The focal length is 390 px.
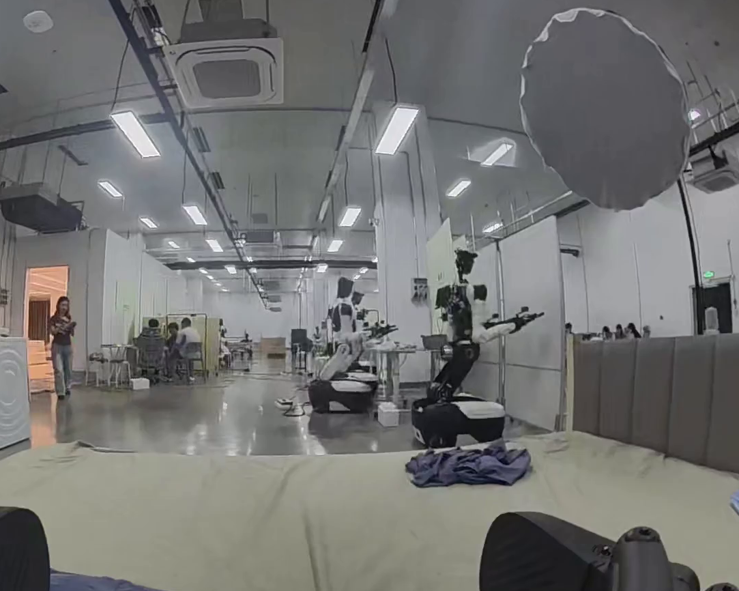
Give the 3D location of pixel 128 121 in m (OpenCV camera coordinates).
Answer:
(-2.693, -2.157, 3.672)

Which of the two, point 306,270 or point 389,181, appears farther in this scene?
point 306,270

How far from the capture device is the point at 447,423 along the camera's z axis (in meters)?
2.742

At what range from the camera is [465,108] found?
7150mm

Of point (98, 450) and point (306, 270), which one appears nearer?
point (98, 450)

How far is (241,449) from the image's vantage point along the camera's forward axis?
9.057 ft

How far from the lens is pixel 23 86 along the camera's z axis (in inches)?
162.33

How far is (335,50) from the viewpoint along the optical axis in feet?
17.663

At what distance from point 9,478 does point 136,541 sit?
0.498 metres

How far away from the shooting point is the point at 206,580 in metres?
0.419

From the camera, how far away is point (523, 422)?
3.543 m

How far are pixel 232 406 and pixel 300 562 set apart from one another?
4.517m

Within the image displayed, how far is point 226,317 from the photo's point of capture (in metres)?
7.804

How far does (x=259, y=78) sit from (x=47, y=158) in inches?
245.37

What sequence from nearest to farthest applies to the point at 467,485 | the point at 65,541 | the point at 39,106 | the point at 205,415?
the point at 65,541 < the point at 467,485 < the point at 205,415 < the point at 39,106

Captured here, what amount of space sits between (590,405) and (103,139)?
28.518 ft

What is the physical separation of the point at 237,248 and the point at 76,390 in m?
4.492

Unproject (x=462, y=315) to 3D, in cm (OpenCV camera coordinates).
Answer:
(73.2, 14.7, 301.9)

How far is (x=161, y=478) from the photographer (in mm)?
813

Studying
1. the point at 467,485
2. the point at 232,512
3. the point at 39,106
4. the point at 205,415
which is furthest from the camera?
the point at 39,106

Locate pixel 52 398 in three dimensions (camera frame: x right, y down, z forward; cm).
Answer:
(-434.2, 141.2, 398.1)

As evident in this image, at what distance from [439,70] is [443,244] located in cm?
353.9

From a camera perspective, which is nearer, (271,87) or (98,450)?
(98,450)
